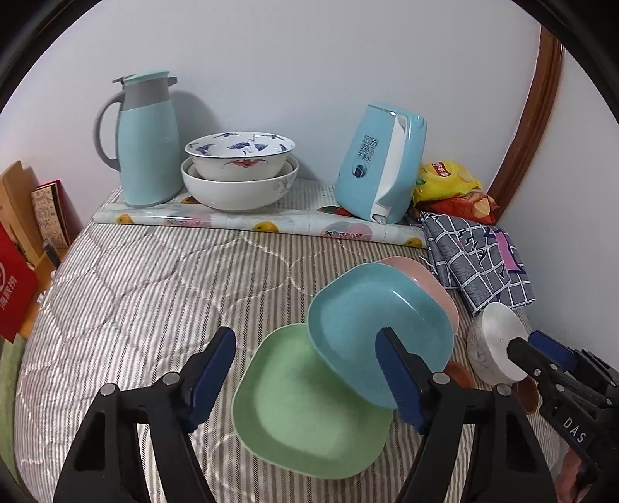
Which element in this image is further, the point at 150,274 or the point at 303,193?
the point at 303,193

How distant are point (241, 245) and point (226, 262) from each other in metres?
0.04

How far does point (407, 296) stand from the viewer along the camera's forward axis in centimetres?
24.8

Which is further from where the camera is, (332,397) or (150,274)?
(150,274)

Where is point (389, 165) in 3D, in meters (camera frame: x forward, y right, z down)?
(0.316, 0.124, -0.153)

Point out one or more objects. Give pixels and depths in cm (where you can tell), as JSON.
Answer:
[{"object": "white bowl", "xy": [495, 344], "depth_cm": 25.8}, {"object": "rolled mat", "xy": [255, 222], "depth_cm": 33.6}, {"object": "blue thermos jug", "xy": [142, 142], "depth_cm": 27.2}, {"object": "small brown bowl", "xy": [460, 377]}]

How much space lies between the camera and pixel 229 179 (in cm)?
30.2

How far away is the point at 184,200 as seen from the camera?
14.96 inches

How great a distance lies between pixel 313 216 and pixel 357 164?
118 millimetres

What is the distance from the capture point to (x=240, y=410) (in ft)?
0.57

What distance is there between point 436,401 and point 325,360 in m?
0.13

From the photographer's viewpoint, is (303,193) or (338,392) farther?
(303,193)

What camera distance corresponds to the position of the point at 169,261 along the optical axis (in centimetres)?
28.7

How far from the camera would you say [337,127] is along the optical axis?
16.38 inches

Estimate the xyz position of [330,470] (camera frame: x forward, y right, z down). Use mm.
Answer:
(151, 21, 178)

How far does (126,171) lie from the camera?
0.960ft

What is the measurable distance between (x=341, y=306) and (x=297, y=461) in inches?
6.25

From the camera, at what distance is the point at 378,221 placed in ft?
1.21
